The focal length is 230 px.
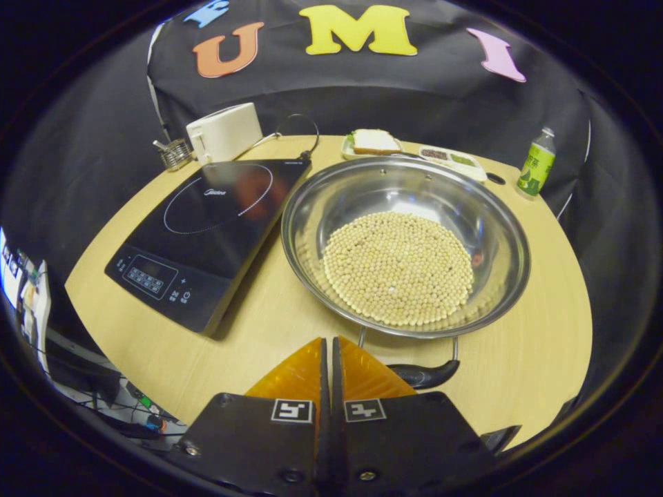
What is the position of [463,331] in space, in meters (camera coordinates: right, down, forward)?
(0.098, 0.069, 0.133)

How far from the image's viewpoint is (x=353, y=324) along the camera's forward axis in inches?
8.39

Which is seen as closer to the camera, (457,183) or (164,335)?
(164,335)

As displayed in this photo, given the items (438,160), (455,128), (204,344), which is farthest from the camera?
(455,128)

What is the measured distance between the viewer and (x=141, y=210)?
0.40m

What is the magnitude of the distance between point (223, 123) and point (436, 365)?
2.169ft

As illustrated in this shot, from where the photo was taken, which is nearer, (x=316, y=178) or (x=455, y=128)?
(x=316, y=178)

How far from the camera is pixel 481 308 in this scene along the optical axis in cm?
17.5

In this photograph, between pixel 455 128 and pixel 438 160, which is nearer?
pixel 438 160

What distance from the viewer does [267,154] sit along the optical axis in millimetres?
547

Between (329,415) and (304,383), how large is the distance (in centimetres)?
2.6

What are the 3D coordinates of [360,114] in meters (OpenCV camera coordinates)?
(0.102, -0.511, 0.617)

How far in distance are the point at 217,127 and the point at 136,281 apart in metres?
0.45

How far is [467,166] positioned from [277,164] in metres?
0.44

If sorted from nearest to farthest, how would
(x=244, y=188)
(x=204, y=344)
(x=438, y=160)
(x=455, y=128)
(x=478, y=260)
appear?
1. (x=204, y=344)
2. (x=478, y=260)
3. (x=244, y=188)
4. (x=438, y=160)
5. (x=455, y=128)

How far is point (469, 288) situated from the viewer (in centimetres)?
21.9

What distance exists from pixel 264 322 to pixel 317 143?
1.829ft

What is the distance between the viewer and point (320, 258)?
256mm

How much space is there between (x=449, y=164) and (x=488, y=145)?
0.36 m

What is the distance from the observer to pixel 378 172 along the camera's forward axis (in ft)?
1.01

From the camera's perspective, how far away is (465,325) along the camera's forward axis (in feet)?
0.49

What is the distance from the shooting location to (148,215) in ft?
0.94

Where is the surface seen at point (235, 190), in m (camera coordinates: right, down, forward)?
(-0.148, -0.103, 0.312)
